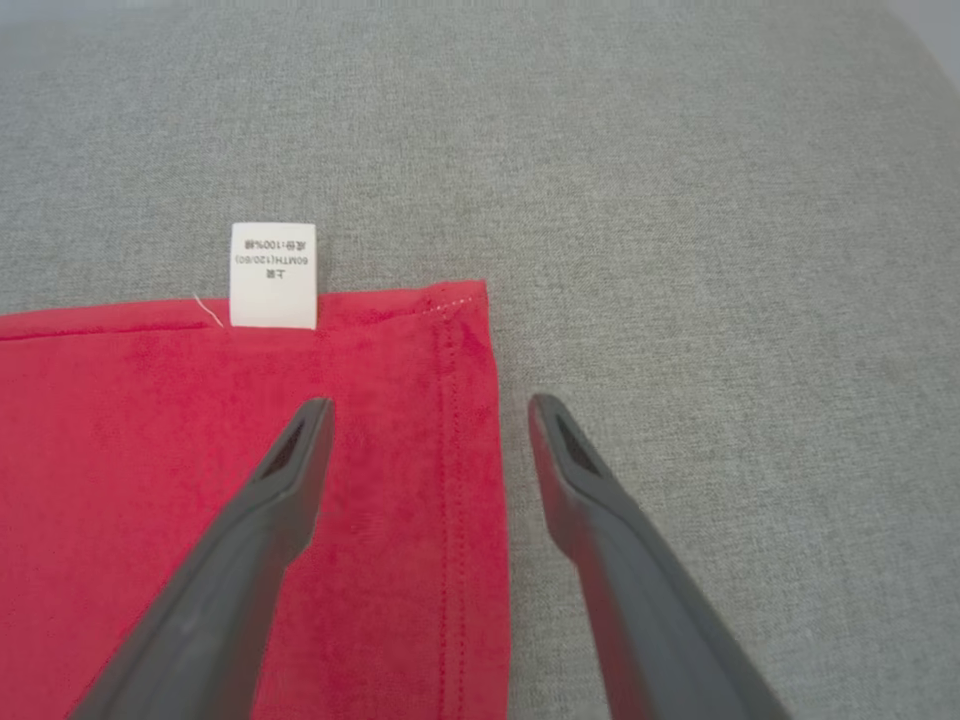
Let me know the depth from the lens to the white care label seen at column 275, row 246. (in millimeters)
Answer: Approximately 154 mm.
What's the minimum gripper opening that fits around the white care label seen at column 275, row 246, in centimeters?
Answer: My estimate is 2.7 cm.
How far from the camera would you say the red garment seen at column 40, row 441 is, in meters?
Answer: Roughly 0.153 m from the viewpoint.
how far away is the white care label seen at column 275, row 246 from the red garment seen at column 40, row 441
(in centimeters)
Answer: It comes to 9.8 cm.
